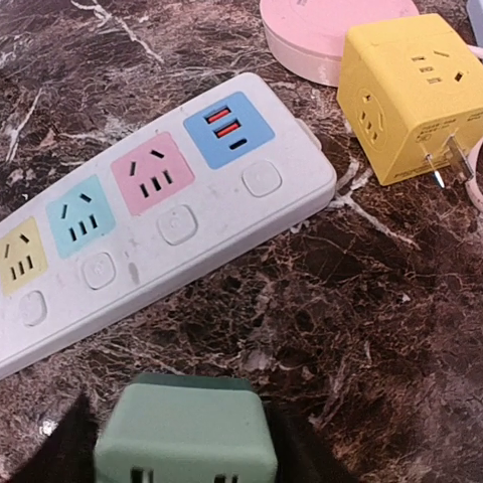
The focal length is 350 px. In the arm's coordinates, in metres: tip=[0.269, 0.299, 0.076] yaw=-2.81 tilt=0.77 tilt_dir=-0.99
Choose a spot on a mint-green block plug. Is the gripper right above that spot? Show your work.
Mint-green block plug: at (187, 447)
Where the gripper would land: (194, 417)
Gap right in the image ≈ 0.005 m, ignoring height (the point only appears left of the landing spot because of the viewpoint)
Gap up in the image ≈ -0.002 m
Image right, in the arm's axes = (cos(yaw), sin(yaw)) = (cos(-2.81), sin(-2.81)) = (-0.946, -0.326)
Image up, in the arm's axes = (-sin(yaw), cos(yaw)) = (0.326, -0.946)
Move = gap right · image right + gap up · image up = 0.005 · (-0.946, -0.326) + (-0.002) · (0.326, -0.946) = (-0.005, 0.000) m
Goal = tip + move = (0.269, 0.299) + (-0.005, 0.000) = (0.264, 0.299) m
Distance to move = √((-0.005)² + 0.000²) = 0.005 m
Lined up (within 0.02 m)? 0.005 < 0.02, so yes
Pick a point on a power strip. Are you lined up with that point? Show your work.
Power strip: at (223, 171)
Where the gripper would land: (194, 417)
Gap right in the image ≈ 0.006 m
Gap up in the image ≈ 0.095 m
Image right, in the arm's axes = (cos(yaw), sin(yaw)) = (cos(-2.81), sin(-2.81)) = (-0.946, -0.326)
Image up, in the arm's axes = (-sin(yaw), cos(yaw)) = (0.326, -0.946)
Move = gap right · image right + gap up · image up = 0.006 · (-0.946, -0.326) + 0.095 · (0.326, -0.946) = (0.025, -0.092) m
Goal = tip + move = (0.269, 0.299) + (0.025, -0.092) = (0.294, 0.207) m
Distance to move = √(0.025² + (-0.092)²) = 0.095 m
Lined up (within 0.02 m)? 0.095 ≥ 0.02, so no
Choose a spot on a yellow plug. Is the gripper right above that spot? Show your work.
Yellow plug: at (418, 98)
Where the gripper would land: (194, 417)
Gap right in the image ≈ 0.091 m
Gap up in the image ≈ 0.106 m
Image right, in the arm's axes = (cos(yaw), sin(yaw)) = (cos(-2.81), sin(-2.81)) = (-0.946, -0.326)
Image up, in the arm's axes = (-sin(yaw), cos(yaw)) = (0.326, -0.946)
Move = gap right · image right + gap up · image up = 0.091 · (-0.946, -0.326) + 0.106 · (0.326, -0.946) = (-0.052, -0.130) m
Goal = tip + move = (0.269, 0.299) + (-0.052, -0.130) = (0.217, 0.169) m
Distance to move = √((-0.052)² + (-0.130)²) = 0.140 m
Lined up (within 0.02 m)? 0.140 ≥ 0.02, so no
